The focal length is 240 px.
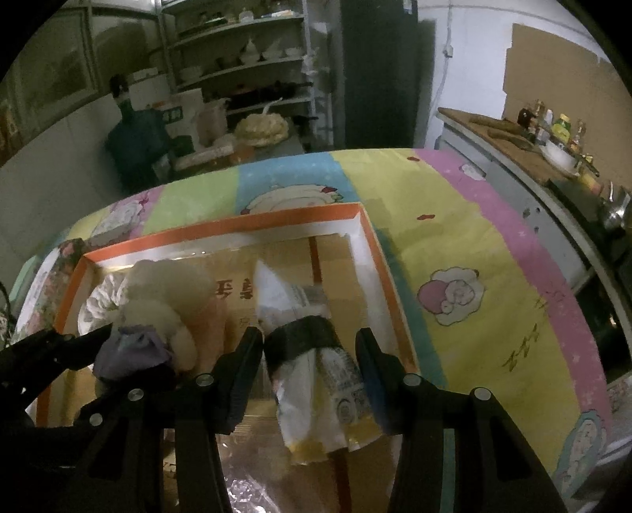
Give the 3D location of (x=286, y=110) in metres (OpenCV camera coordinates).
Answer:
(-0.192, -1.242, 1.602)

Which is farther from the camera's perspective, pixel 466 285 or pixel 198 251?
pixel 198 251

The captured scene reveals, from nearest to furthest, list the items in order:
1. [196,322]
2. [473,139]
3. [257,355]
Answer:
1. [257,355]
2. [196,322]
3. [473,139]

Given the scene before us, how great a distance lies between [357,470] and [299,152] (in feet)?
3.463

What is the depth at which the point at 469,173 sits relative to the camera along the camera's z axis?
0.276m

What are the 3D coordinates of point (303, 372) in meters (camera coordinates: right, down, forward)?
(-0.003, 0.043, 0.097)

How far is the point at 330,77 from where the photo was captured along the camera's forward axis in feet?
4.805

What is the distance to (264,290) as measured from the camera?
0.116m

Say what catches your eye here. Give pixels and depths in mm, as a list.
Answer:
- colourful tabletop [454, 245]: 191 mm
- snack packet [312, 355]: 100 mm

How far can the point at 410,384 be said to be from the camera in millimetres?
75

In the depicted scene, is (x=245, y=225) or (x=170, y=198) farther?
(x=170, y=198)

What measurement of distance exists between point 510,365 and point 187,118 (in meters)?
1.384

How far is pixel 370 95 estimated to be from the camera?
4.482ft

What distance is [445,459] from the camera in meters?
0.091

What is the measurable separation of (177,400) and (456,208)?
279 millimetres

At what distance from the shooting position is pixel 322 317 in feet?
0.377

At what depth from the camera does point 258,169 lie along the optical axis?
11.97 inches
